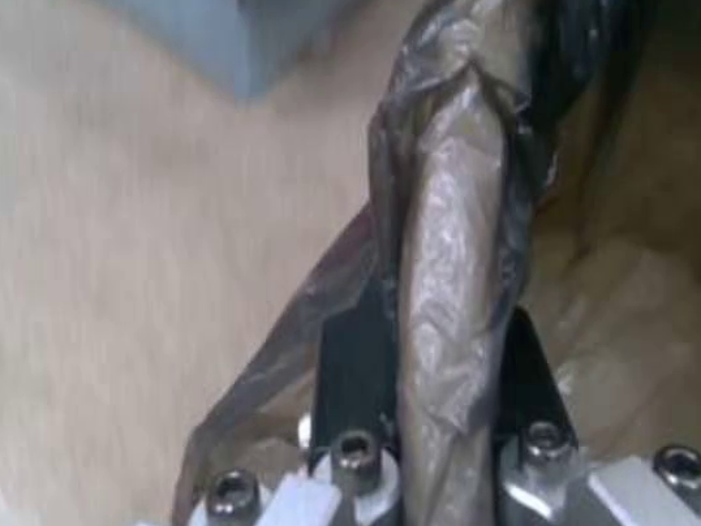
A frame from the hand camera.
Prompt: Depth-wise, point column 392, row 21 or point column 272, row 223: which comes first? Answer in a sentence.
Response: Depth-wise, of point column 392, row 21 and point column 272, row 223, the nearer is point column 272, row 223.

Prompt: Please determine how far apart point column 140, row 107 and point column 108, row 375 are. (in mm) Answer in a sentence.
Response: The estimated distance from point column 108, row 375 to point column 140, row 107 is 218 mm.

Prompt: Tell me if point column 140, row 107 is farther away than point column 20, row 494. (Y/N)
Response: Y

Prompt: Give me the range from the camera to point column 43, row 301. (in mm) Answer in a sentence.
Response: The z-distance from the camera to point column 43, row 301 is 497 mm.

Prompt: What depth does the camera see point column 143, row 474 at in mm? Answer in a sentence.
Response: Looking through the camera, point column 143, row 474 is about 444 mm away.

